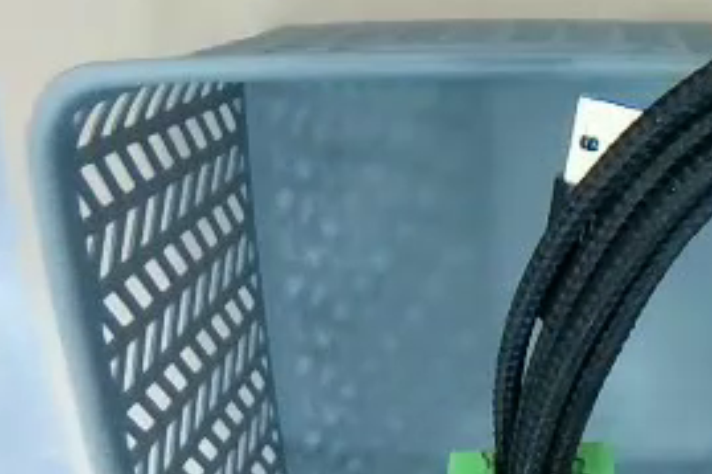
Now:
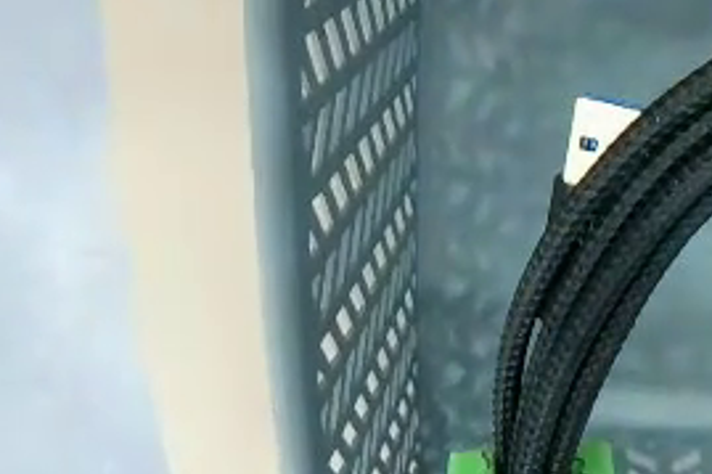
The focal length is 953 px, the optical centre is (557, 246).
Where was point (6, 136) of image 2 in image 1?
[8, 252]
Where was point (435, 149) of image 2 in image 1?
[280, 331]
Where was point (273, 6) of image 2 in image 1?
[70, 293]
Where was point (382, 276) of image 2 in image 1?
[228, 445]
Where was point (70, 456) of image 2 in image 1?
out of view
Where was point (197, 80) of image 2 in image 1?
hidden
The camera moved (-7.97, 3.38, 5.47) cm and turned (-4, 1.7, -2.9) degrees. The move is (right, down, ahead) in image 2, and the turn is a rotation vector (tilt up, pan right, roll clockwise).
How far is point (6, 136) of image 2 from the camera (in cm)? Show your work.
In image 1: (8, 252)
Lens distortion: too large to triangulate
Depth ≈ 117.2 cm
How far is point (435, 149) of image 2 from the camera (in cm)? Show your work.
In image 1: (280, 331)
Lens distortion: too large to triangulate
Depth ≈ 30.5 cm
